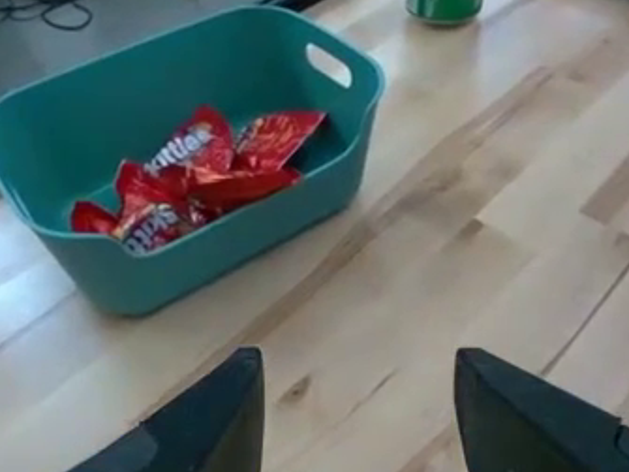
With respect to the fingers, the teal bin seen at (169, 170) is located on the left.
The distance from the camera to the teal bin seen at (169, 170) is 36 cm.
